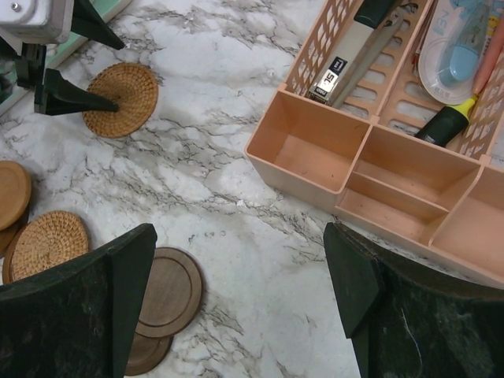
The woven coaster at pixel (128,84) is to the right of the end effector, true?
no
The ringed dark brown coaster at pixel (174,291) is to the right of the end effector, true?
no
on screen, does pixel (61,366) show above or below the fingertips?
below
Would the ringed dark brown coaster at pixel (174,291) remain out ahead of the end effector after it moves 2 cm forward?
yes
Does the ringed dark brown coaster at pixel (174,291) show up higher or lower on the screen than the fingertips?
lower
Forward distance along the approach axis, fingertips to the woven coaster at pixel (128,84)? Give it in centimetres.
28.2
